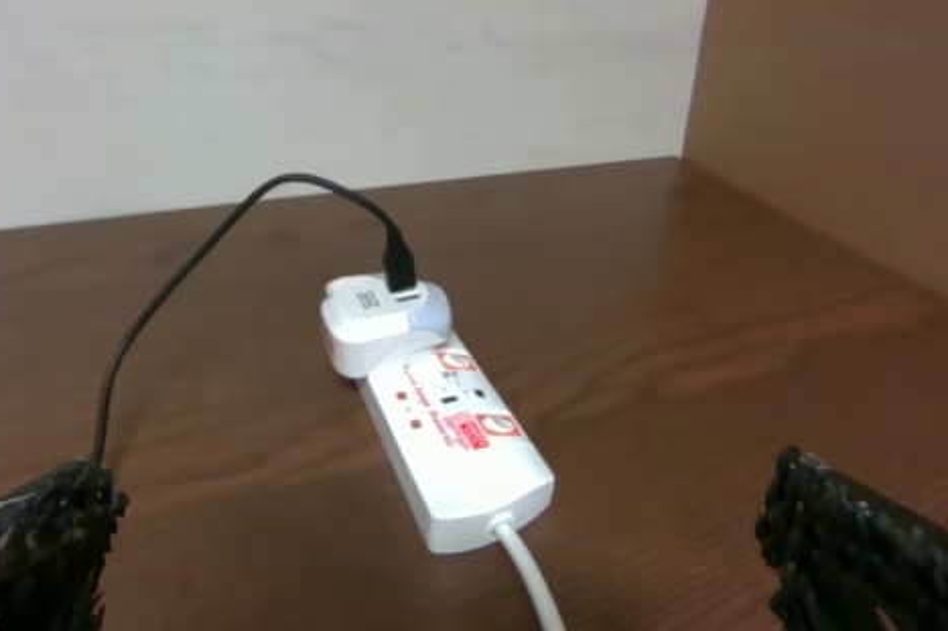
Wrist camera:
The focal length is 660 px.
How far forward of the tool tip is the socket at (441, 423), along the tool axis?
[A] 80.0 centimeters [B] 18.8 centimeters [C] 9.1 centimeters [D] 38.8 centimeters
B
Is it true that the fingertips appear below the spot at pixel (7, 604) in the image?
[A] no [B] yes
A
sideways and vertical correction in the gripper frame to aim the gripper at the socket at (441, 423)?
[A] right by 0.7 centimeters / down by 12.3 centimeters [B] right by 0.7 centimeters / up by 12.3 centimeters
A
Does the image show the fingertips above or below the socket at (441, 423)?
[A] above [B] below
B
